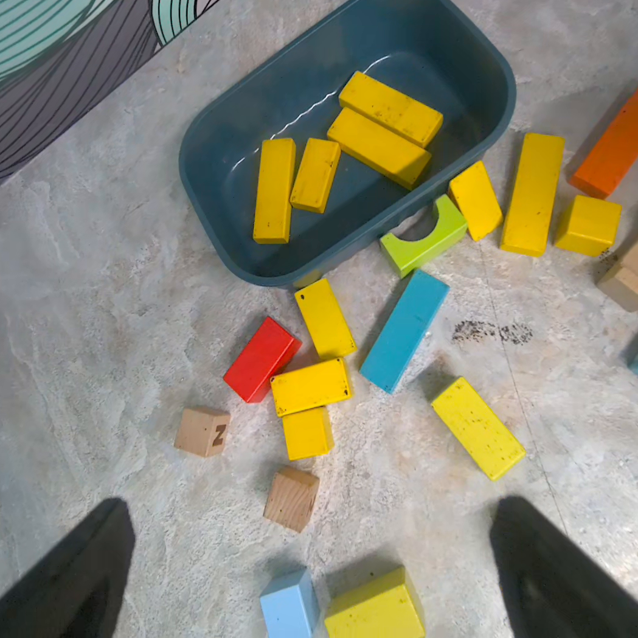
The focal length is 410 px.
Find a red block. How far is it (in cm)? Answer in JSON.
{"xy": [260, 357], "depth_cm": 31.5}
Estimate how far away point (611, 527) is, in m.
0.267
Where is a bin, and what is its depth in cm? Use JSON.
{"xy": [303, 72], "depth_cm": 35.5}
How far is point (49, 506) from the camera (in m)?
0.358
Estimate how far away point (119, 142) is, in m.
0.433
